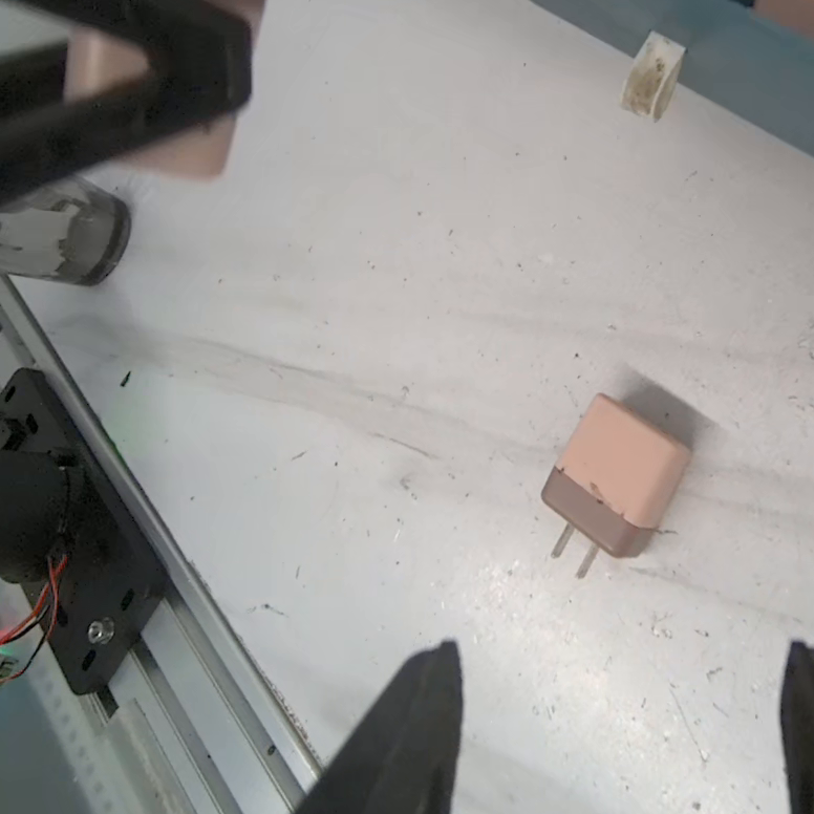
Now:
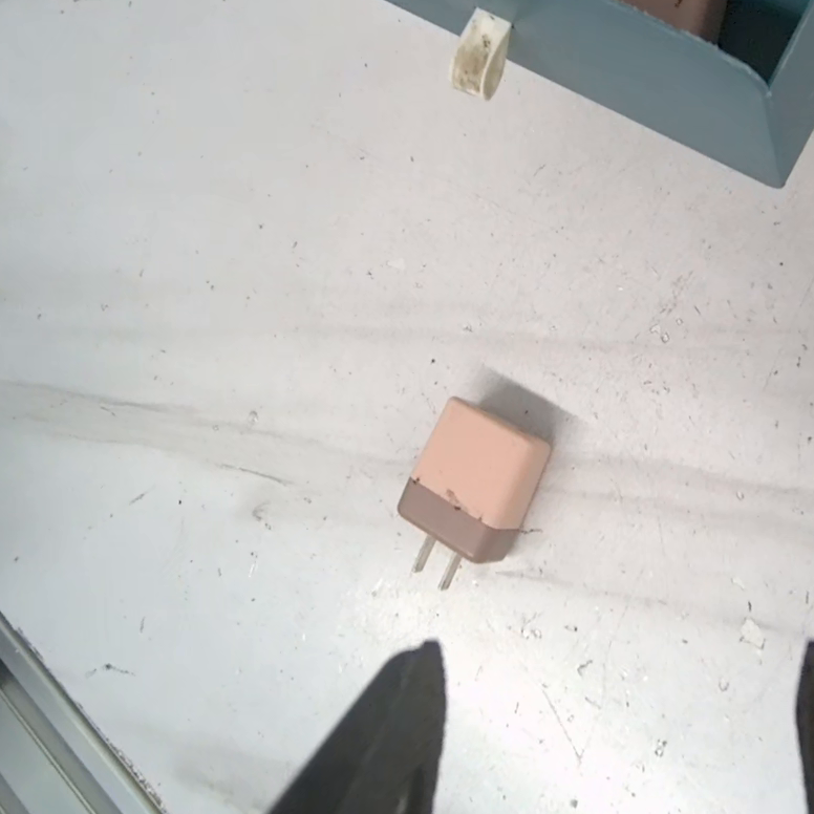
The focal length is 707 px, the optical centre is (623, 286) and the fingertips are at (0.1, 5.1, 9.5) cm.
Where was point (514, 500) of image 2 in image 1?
[654, 501]
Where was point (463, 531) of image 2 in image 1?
[605, 524]
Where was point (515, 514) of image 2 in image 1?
[654, 514]
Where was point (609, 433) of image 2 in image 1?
[750, 444]
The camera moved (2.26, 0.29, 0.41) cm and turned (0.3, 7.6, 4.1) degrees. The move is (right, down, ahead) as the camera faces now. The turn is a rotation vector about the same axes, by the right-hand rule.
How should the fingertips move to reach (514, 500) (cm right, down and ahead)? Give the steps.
Same point in image 1: (654, 501)
Lens distortion: small
Without the rotation = (654, 501) rotated by (-0.3, -7.6, -4.1) degrees = (576, 506)
Disparity in x = 576 − 514 = 62 px
Pixels from centre = 576 − 623 = -47 px
Depth = (focal length × move right − pixels from centre × move ahead) ÷ disparity = (707 × 2.26 − (-47) × 0.41) ÷ 62 = (1597.82 − (-19.27)) ÷ 62 = 1617.09 ÷ 62 = 26.1 cm
Right of the camera ≈ -4.0 cm
Down from the camera ≈ 7.4 cm
From the fingertips = (right, down, depth) − fingertips = (-4.0, 7.4, 26.1) − (0.1, 5.1, 9.5) = (-4.1, 2.3, 16.6) cm
Between the fingers? no
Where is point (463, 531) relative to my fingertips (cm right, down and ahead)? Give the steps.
Same point in image 1: (605, 524)
Lens distortion: small
Without the rotation = (605, 524) rotated by (-0.3, -7.6, -4.1) degrees = (528, 535)
Disparity in x = 528 − 463 = 65 px
Pixels from centre = 528 − 623 = -95 px
Depth = (focal length × move right − pixels from centre × move ahead) ÷ disparity = (707 × 2.26 − (-95) × 0.41) ÷ 65 = (1597.82 − (-38.95)) ÷ 65 = 1636.77 ÷ 65 = 25.2 cm
Right of the camera ≈ -5.7 cm
Down from the camera ≈ 8.1 cm
From the fingertips = (right, down, depth) − fingertips = (-5.7, 8.1, 25.2) − (0.1, 5.1, 9.5) = (-5.8, 3.0, 15.7) cm
Between the fingers? no
